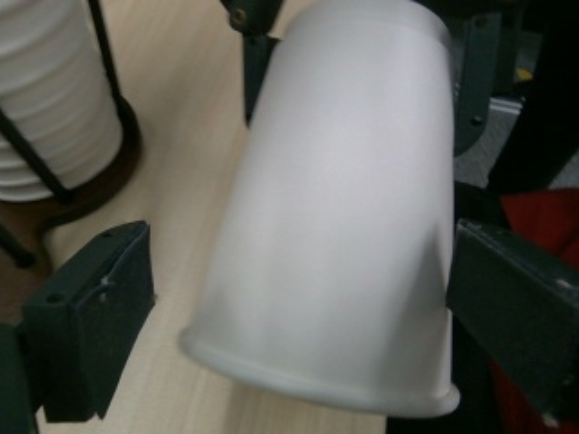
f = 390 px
range to point (x=373, y=120) ... 0.104 meters
depth of the cup at (x=339, y=208) ... 0.096 meters
proximity winner point (x=76, y=141) vs point (x=545, y=393) ... point (x=545, y=393)
point (x=82, y=292) z-depth ... 0.065 meters
depth of point (x=85, y=331) ... 0.063 meters
